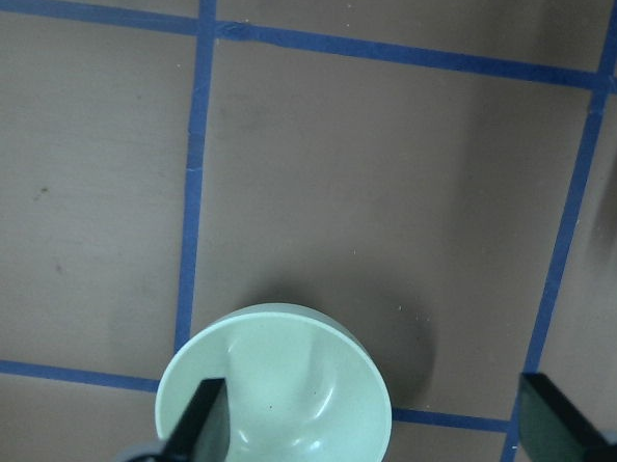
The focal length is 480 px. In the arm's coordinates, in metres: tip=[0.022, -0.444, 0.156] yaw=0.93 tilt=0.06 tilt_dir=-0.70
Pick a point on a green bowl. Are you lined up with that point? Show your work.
Green bowl: at (310, 400)
Spot straight below the gripper: (354, 260)
Error right in the image ≈ -0.031 m
Error up in the image ≈ -0.098 m
Image right, in the arm's axes = (cos(yaw), sin(yaw)) = (cos(0.93), sin(0.93)) = (0.598, 0.802)
Image up, in the arm's axes = (-sin(yaw), cos(yaw)) = (-0.802, 0.598)
Move = error right × image right + error up × image up = -0.031 × (0.598, 0.802) + (-0.098) × (-0.802, 0.598) = (0.060, -0.083) m
Goal = tip + move = (0.022, -0.444) + (0.060, -0.083) = (0.082, -0.527) m
Distance to move = √(0.060² + (-0.083)²) = 0.102 m
Lined up (within 0.02 m)? 0.102 ≥ 0.02, so no
